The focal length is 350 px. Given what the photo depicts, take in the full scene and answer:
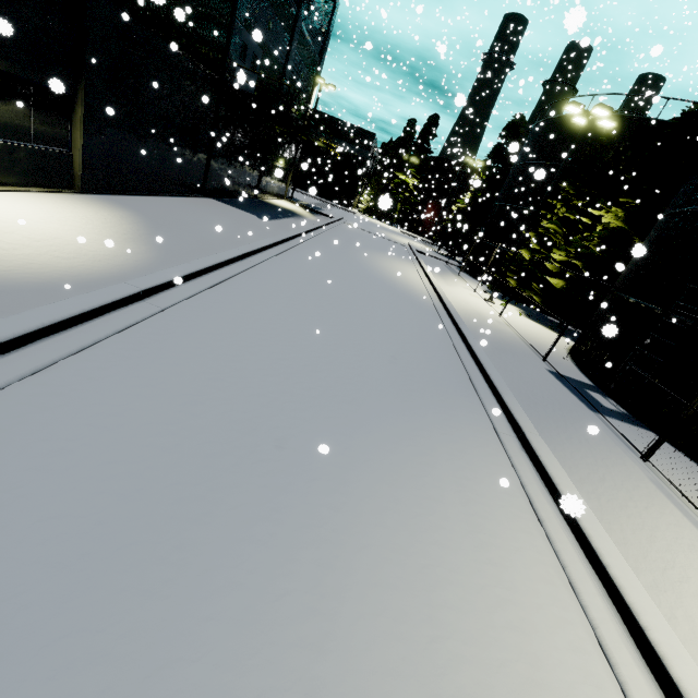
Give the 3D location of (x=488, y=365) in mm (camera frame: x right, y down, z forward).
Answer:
(3605, 438, 9047)

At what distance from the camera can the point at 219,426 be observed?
13.9 feet

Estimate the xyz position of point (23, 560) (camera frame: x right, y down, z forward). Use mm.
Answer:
(-2281, 1479, 2445)

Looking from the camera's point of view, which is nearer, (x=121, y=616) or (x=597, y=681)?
(x=121, y=616)

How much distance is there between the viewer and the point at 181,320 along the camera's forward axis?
619cm

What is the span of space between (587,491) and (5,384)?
335 inches

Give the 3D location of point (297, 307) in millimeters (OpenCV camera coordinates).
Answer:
(-1316, -1067, 8867)

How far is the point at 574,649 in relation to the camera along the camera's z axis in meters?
3.29

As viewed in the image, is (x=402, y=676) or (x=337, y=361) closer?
(x=402, y=676)

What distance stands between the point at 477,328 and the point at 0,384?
13878 millimetres

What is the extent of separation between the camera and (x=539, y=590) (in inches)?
148

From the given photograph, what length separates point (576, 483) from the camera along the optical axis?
6.35 metres

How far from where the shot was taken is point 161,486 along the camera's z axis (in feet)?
10.8

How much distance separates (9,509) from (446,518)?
417 cm

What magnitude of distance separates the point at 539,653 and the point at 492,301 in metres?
19.5

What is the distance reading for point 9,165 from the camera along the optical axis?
8594mm

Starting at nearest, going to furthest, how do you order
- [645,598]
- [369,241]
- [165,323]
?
[645,598] → [165,323] → [369,241]

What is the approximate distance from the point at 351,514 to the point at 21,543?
273 centimetres

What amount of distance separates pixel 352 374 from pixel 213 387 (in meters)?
2.67

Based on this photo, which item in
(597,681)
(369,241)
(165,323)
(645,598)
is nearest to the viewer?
(597,681)

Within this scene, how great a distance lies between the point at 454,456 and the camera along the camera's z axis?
17.8ft

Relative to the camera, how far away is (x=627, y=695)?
3.04m

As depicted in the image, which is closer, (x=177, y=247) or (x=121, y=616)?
(x=121, y=616)
